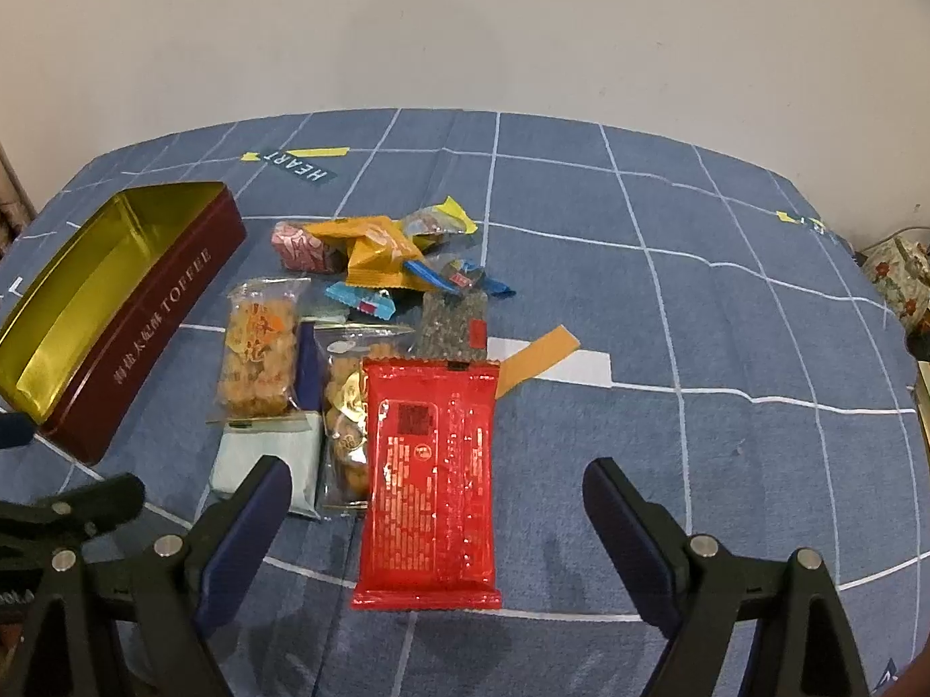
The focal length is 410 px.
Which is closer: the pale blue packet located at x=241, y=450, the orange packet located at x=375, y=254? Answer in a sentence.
Of the pale blue packet located at x=241, y=450 and the orange packet located at x=375, y=254, the shallower in depth is the pale blue packet.
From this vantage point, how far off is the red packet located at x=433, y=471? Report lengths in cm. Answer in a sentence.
Measured from the camera, the red packet located at x=433, y=471 is 16.4 cm away.
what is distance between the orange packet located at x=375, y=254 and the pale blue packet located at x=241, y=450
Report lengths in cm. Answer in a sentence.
The segment joining the orange packet located at x=375, y=254 and the pale blue packet located at x=241, y=450 has a length of 12.4 cm.
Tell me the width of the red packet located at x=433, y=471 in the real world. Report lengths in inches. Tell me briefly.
The red packet located at x=433, y=471 measures 2.0 in across.
